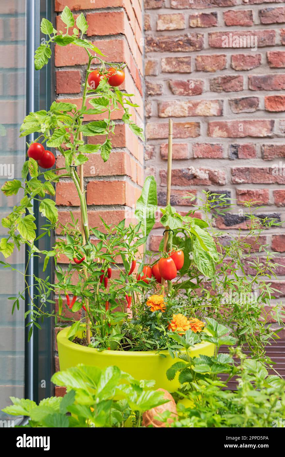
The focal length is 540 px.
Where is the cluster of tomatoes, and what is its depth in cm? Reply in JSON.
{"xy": [164, 268], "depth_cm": 127.6}
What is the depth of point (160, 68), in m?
2.031
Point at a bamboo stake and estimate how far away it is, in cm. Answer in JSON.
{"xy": [84, 243], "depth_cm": 127.5}
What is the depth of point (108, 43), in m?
1.607
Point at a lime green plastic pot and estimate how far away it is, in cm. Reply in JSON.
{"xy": [125, 360], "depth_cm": 118.1}
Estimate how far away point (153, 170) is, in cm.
204.4
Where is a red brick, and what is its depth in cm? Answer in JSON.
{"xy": [259, 34], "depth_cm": 199.9}
